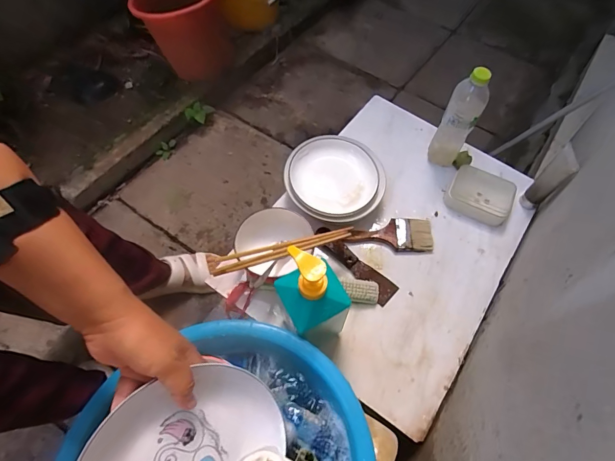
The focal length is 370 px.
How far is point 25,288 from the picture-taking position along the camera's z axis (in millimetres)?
330

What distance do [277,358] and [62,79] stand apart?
1456mm

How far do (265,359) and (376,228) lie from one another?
1.116 ft

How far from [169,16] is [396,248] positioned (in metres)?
1.05

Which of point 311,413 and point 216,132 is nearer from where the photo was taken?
point 311,413

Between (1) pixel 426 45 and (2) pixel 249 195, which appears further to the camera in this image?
(1) pixel 426 45

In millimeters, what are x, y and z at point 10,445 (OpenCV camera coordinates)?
(-688, 503, 924)

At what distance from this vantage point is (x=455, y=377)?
0.60m

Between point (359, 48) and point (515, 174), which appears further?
point (359, 48)

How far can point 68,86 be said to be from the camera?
1429 mm

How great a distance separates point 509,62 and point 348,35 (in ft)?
2.27

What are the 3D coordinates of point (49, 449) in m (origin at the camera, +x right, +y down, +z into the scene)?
(-0.602, 0.516, 0.923)

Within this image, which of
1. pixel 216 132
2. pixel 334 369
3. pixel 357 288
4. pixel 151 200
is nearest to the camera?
pixel 334 369

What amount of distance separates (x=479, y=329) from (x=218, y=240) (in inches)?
30.93

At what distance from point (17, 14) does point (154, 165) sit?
76.3cm

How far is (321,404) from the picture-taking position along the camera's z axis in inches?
18.61

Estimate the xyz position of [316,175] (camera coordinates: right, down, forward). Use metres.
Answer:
(0.021, -0.108, 0.728)

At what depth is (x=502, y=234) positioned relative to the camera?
2.351ft

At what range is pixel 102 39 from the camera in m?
1.50

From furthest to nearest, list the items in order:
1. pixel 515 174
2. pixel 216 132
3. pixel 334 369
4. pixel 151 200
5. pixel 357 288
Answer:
pixel 216 132 → pixel 151 200 → pixel 515 174 → pixel 357 288 → pixel 334 369

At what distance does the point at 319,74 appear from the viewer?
149.7 cm

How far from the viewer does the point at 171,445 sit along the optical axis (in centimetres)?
37.9

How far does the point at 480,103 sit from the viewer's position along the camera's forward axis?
65.7 cm
